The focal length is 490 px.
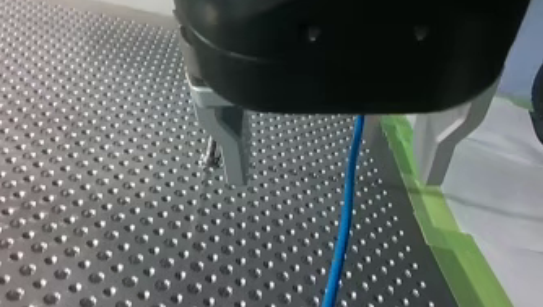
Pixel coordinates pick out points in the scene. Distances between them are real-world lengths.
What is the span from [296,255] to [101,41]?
16.37 inches

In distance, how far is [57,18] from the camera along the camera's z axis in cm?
66.7

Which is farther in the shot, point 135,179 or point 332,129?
point 332,129

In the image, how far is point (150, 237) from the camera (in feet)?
1.157

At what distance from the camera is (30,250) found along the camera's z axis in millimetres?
320

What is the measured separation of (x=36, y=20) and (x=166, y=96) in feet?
0.770

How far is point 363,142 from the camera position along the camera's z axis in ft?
1.840

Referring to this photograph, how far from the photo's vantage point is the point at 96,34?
65.1 centimetres

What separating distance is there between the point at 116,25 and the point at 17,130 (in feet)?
1.027

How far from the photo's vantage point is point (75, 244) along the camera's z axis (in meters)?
0.332

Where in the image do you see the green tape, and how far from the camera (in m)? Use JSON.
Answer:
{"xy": [449, 246], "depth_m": 0.426}

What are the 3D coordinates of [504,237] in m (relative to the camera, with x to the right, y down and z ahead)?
(0.223, 0.081, 0.463)

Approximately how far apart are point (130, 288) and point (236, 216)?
0.106 meters

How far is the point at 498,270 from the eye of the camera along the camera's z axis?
1.360ft

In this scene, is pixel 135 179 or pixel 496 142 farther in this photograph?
pixel 496 142

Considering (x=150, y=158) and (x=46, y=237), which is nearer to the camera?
(x=46, y=237)

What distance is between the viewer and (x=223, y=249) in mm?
362

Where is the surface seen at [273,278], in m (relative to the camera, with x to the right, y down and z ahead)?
(0.002, 0.088, 0.345)
